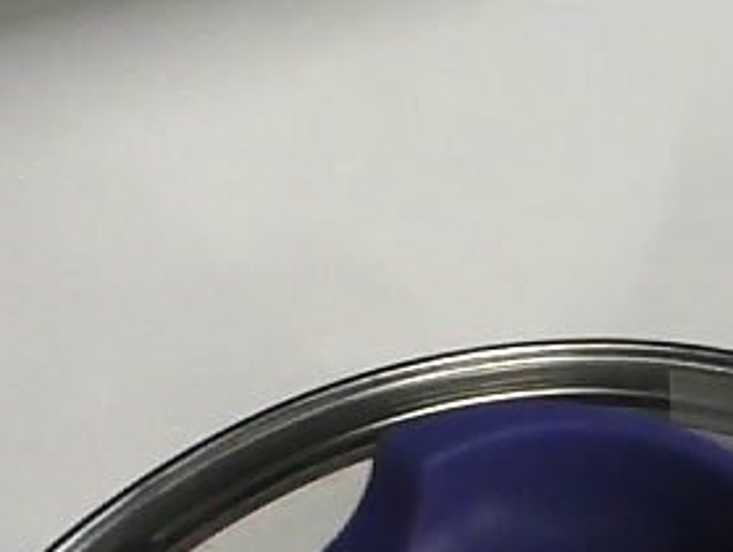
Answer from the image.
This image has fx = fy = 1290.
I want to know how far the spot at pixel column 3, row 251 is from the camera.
388 mm

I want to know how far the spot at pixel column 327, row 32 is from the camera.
428 mm

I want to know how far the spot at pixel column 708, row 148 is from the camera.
570 mm

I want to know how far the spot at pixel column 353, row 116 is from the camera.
446 mm

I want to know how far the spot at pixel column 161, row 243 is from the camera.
418 mm

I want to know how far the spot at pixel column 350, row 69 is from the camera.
439 mm

